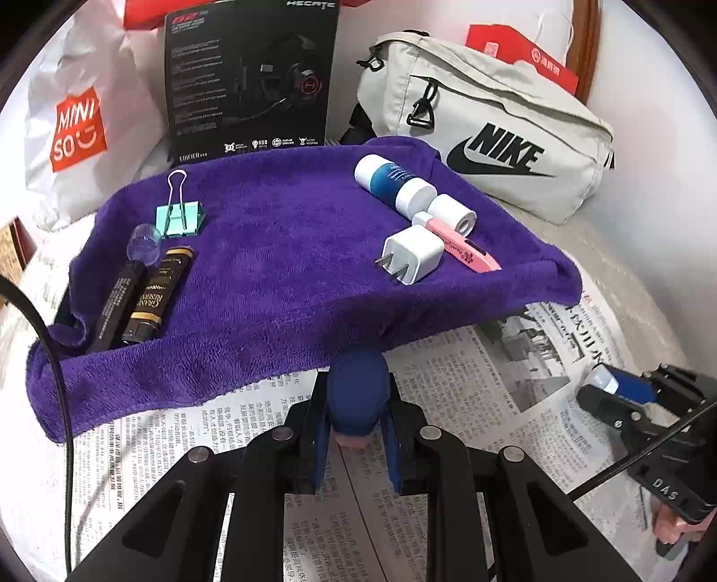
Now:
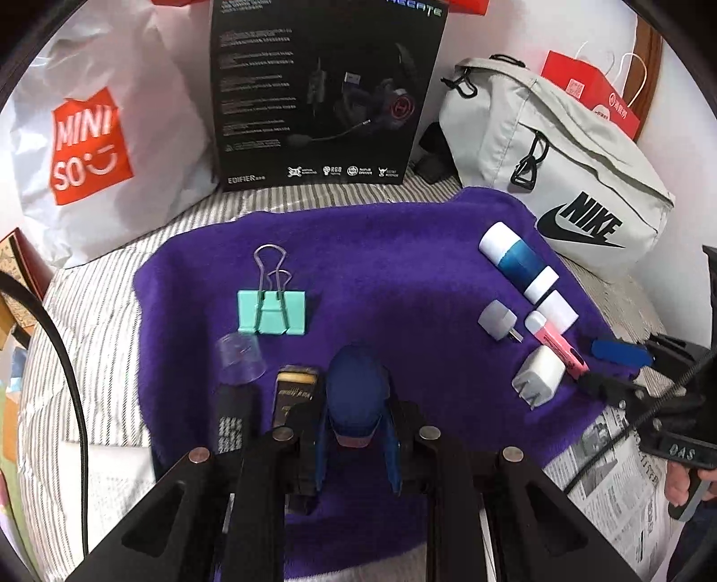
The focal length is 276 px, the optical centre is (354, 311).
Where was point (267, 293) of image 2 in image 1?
[174, 206]
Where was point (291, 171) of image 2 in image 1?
[227, 147]
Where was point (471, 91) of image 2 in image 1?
[378, 64]
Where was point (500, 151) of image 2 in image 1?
[399, 103]
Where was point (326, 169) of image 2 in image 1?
[254, 143]
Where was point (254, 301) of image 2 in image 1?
[166, 212]
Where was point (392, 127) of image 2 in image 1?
[305, 102]
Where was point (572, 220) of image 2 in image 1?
[482, 151]
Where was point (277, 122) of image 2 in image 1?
[213, 109]
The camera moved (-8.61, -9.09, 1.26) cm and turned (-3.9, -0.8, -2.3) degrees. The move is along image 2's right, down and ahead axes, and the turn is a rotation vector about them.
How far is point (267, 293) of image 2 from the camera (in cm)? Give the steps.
Same point in image 1: (174, 206)
Lens distortion: too large to triangulate
Depth ≈ 15.7 cm
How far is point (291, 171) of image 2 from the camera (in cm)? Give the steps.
Same point in image 1: (227, 147)
Lens distortion: too large to triangulate
Depth ≈ 25.8 cm
